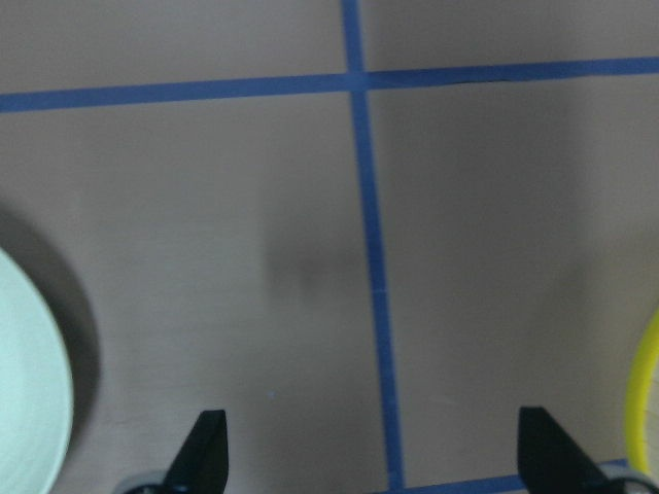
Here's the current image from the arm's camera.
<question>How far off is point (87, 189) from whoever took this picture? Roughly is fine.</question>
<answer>26 centimetres</answer>
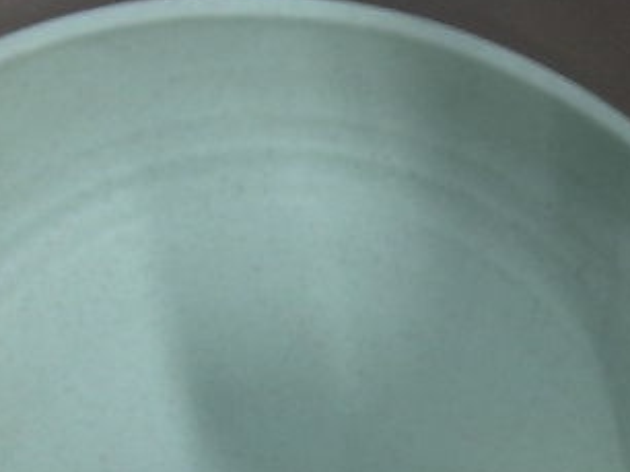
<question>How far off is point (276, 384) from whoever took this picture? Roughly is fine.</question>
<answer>17 centimetres</answer>
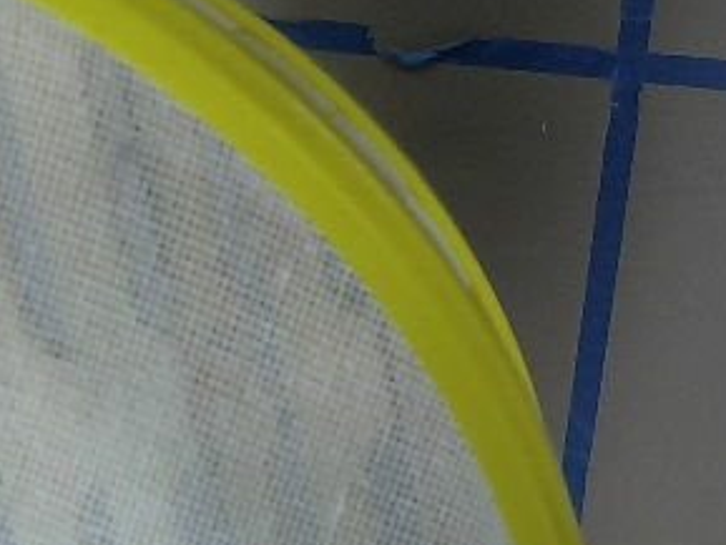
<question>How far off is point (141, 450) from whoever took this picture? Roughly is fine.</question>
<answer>19 centimetres</answer>
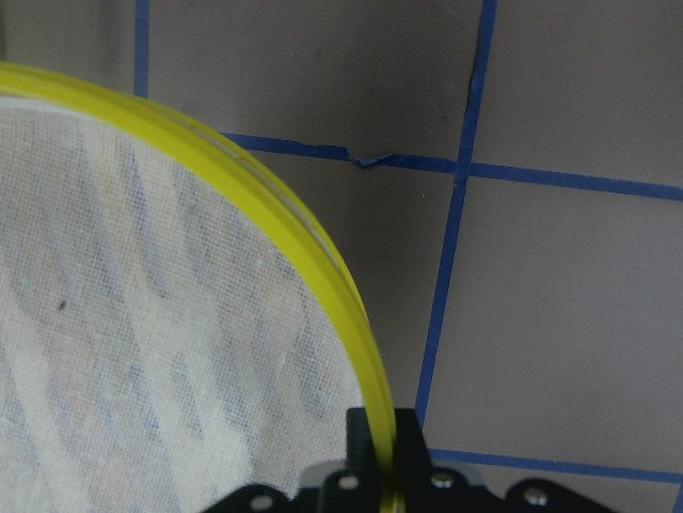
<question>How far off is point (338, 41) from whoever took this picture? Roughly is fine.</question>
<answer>34 centimetres</answer>
